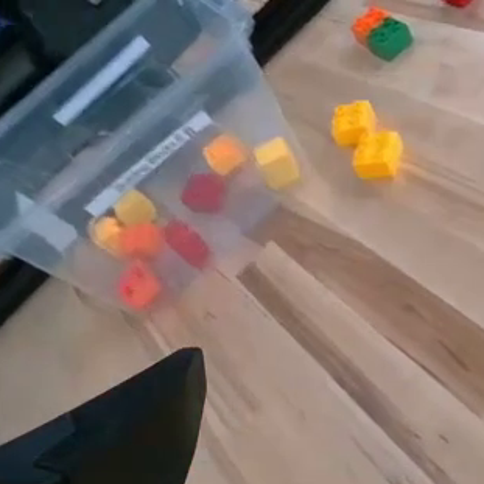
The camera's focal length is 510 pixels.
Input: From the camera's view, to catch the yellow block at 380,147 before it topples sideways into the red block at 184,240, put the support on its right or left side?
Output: Left
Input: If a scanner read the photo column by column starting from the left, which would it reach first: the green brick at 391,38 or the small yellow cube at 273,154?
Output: The small yellow cube
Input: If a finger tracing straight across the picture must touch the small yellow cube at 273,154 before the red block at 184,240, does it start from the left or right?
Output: Right
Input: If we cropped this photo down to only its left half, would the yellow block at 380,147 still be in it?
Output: No
